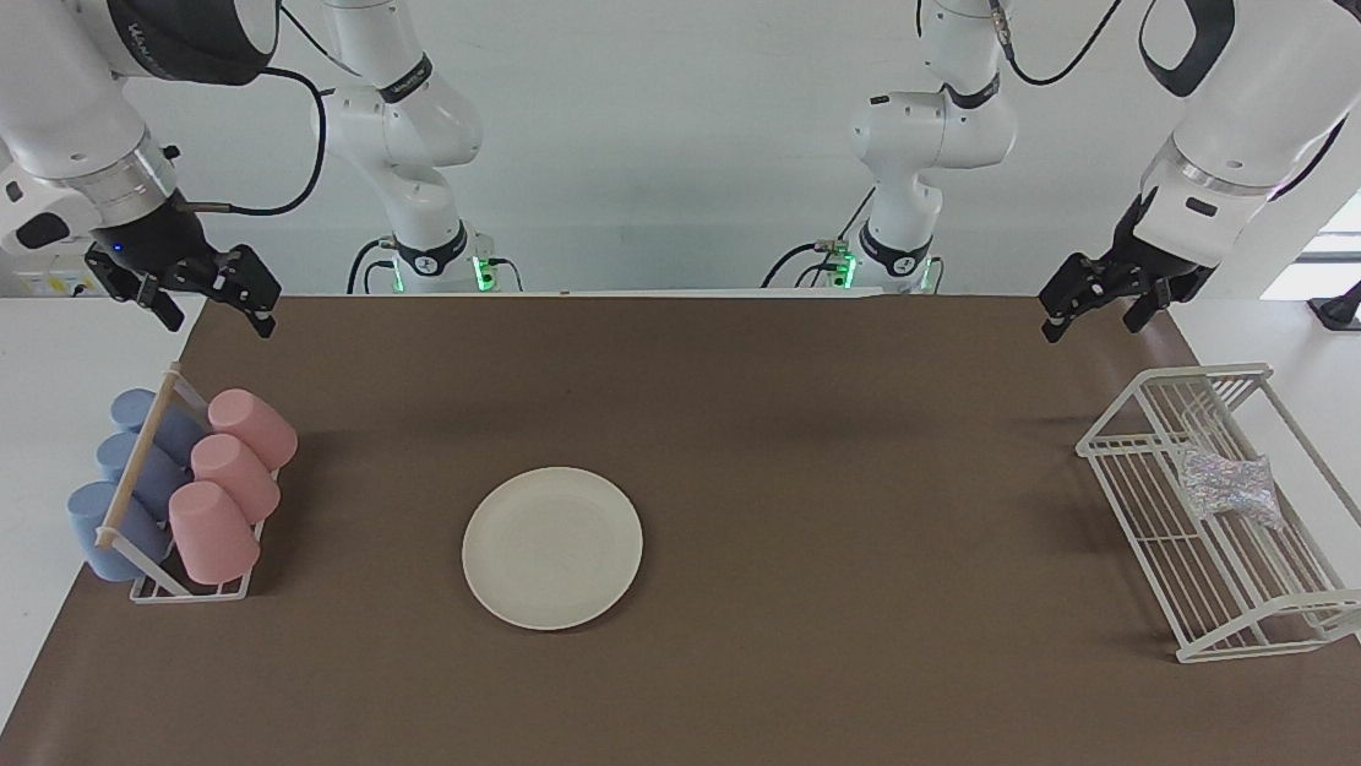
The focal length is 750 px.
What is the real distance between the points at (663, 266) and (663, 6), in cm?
67.2
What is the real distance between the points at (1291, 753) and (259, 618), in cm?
120.7
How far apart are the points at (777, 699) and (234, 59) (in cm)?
79.2
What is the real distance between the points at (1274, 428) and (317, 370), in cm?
142.9
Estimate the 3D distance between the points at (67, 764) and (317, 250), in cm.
142.2
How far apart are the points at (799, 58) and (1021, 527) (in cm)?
109.3
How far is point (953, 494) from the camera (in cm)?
102.7
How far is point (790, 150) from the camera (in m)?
1.752
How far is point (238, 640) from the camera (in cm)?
89.8
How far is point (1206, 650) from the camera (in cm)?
88.4
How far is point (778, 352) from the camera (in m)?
1.180
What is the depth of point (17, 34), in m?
1.466
